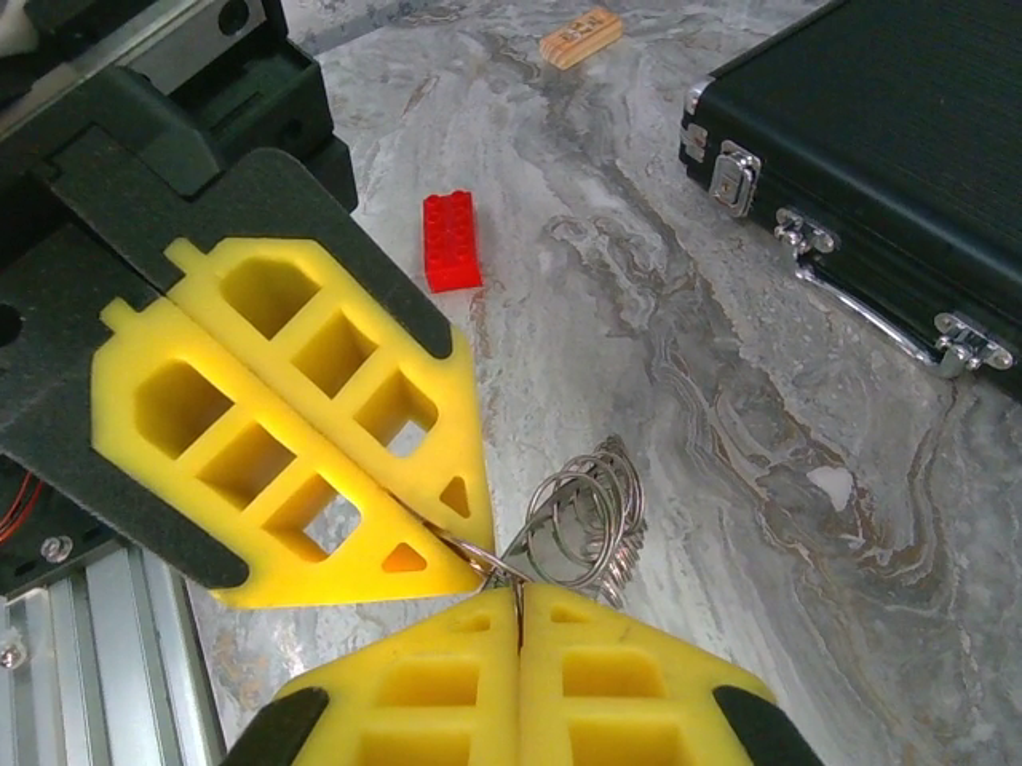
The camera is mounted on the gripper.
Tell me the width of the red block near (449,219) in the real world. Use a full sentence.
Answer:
The width across the red block near (449,219) works out to 3.0 cm.
